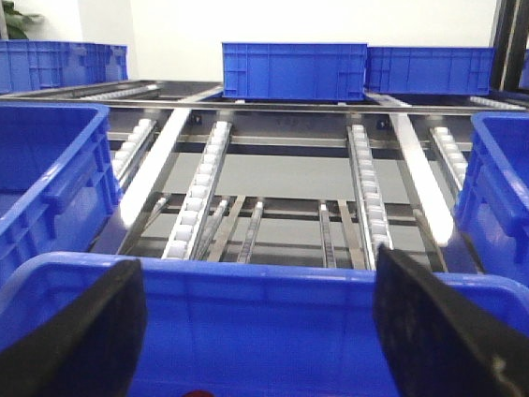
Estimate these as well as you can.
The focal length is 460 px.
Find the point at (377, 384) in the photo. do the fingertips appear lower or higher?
In the photo, the fingertips appear higher than the point at (377, 384).
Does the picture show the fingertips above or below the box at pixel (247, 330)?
The fingertips appear above the box at pixel (247, 330) in the picture.
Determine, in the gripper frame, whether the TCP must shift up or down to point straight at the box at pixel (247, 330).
Move down.
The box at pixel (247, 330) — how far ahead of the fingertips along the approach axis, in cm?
I'd say 24.6 cm.
